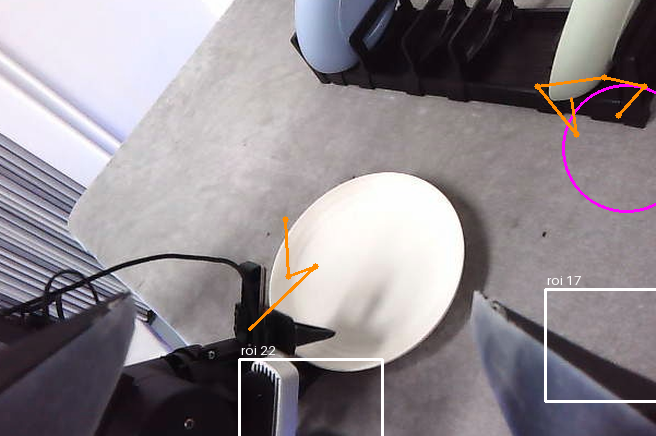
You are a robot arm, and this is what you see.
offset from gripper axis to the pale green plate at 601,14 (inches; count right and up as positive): [7.1, 2.9]
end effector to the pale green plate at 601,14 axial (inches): 8.6
